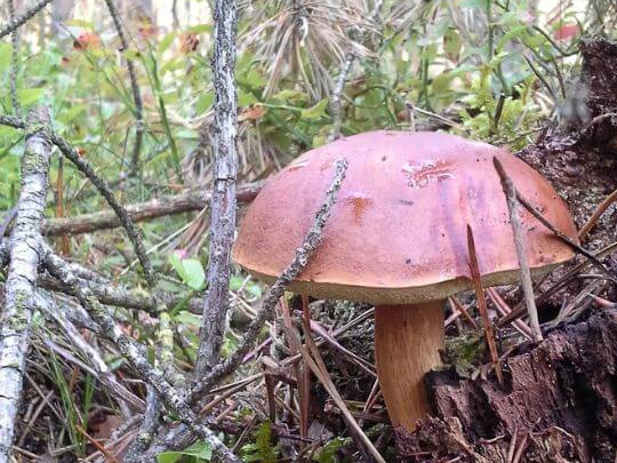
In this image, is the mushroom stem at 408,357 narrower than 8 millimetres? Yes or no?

no

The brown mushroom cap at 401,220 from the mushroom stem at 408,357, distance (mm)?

52 millimetres

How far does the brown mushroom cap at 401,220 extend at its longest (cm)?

8.2 centimetres

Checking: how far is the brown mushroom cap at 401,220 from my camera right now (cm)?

21.2 centimetres

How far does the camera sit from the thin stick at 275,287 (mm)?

208 millimetres

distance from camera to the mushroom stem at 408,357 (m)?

0.252 metres

